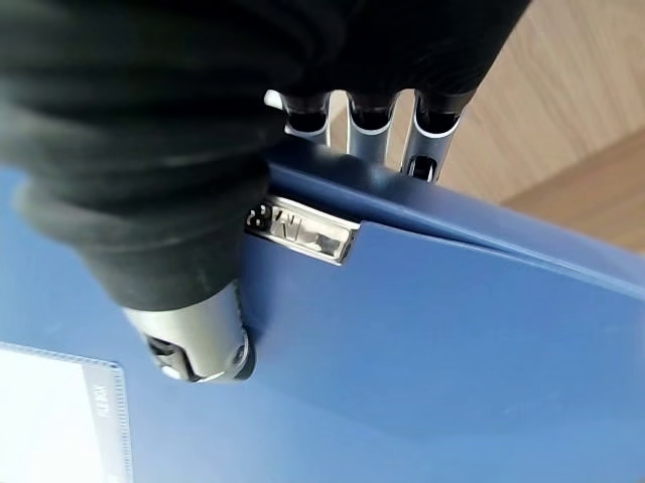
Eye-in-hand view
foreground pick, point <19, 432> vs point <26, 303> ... point <26, 303>
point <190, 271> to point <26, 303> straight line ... 8.6cm
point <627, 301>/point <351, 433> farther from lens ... point <351, 433>
